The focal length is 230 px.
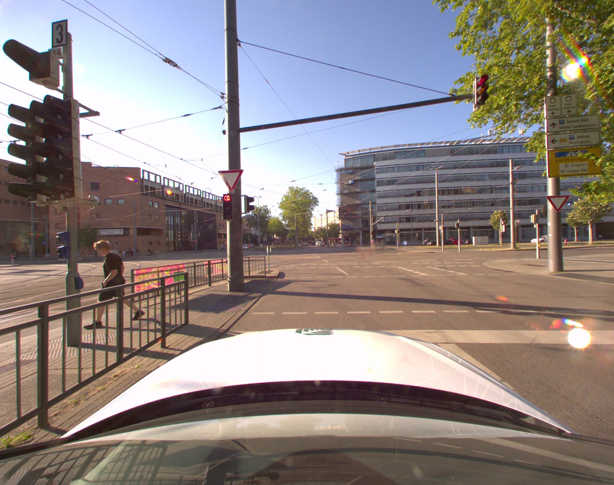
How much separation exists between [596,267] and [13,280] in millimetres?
29539

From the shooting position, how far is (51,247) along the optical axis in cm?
5082

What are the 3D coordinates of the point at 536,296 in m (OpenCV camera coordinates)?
(6.00, 1.46, 6.11)

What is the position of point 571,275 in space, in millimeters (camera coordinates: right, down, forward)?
(10563, 1363, 9335)

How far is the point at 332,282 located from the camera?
8.82m

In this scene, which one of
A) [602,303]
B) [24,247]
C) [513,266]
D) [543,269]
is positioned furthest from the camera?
[24,247]

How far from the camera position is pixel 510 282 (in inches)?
321

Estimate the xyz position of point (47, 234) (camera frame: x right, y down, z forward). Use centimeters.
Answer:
(-5289, -126, 4606)

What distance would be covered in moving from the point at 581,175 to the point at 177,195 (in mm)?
77510

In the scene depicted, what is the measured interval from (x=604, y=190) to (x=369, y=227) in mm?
50210

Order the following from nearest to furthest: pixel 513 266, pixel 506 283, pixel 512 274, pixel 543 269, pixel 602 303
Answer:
pixel 602 303 < pixel 506 283 < pixel 512 274 < pixel 543 269 < pixel 513 266

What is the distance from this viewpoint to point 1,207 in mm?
48884

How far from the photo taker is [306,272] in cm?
1173

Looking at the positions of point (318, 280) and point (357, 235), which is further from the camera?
point (357, 235)

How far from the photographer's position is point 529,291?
22.4 ft

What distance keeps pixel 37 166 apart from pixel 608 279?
1551cm

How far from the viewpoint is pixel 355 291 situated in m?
7.11

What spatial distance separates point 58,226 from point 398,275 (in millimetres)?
76937

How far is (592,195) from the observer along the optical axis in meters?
11.2

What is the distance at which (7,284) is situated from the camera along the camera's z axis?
37.2 feet

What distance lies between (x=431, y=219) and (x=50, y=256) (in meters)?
84.0

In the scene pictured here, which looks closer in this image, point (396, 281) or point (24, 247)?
point (396, 281)

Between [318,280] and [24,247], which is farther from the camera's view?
[24,247]
